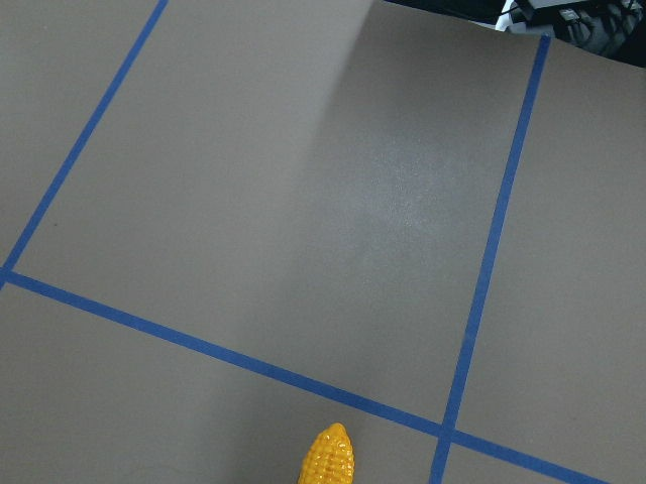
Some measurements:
Prompt: Pixel (x=293, y=262): less than 0.6 m from camera?
Response: Yes

Prompt: What's the camera depth reading for pixel (x=578, y=260)?
Response: 0.410 m

Prompt: I need to know which is nearer the camera, pixel (x=132, y=228) or pixel (x=364, y=29).
Response: Pixel (x=132, y=228)

Prompt: How long would a straight line from pixel (x=364, y=29) to pixel (x=300, y=347) be?
Response: 0.333 m

